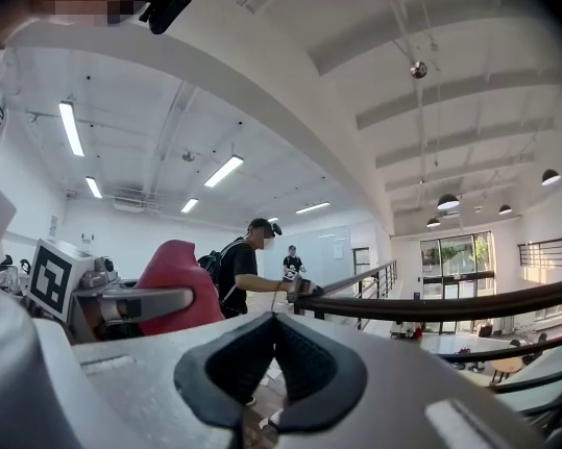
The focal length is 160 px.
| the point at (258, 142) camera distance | 3.1 metres |
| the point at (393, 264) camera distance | 5.5 metres |
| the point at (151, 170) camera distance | 3.0 metres |
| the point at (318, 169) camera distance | 4.2 metres |
